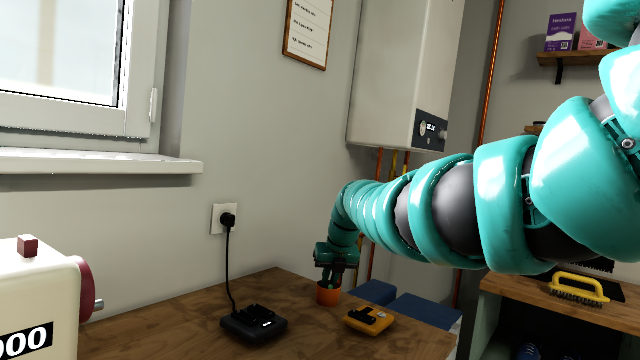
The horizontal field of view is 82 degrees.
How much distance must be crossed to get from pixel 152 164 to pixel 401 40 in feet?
3.190

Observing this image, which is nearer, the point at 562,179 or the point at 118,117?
the point at 562,179

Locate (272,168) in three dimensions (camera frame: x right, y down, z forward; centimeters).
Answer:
(-14.9, -3.6, 115.7)

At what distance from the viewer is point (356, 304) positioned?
3.318ft

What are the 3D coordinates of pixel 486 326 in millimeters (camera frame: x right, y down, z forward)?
(654, 576, 1449)

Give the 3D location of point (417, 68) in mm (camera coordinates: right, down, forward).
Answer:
(342, -391, 1294)

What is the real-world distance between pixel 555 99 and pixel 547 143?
1.656m

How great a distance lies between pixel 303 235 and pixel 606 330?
4.295ft

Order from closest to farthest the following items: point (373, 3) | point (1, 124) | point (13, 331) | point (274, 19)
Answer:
point (13, 331), point (1, 124), point (274, 19), point (373, 3)

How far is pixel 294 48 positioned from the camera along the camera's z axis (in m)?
1.139

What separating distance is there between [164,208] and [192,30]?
0.423 metres

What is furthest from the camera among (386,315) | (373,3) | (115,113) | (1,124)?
(373,3)

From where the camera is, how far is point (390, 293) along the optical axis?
152.6 centimetres

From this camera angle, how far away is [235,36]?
96.5cm

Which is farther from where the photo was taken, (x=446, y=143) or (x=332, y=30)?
(x=446, y=143)

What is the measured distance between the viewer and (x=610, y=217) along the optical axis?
0.216 meters

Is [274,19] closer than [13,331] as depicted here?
No

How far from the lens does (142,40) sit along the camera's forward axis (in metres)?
0.834

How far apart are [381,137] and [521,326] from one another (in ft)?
3.681

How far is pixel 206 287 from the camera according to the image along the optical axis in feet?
3.307

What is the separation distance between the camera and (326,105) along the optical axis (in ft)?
4.406

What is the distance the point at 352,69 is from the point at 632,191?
1319 mm

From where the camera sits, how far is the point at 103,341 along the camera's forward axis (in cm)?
70.8
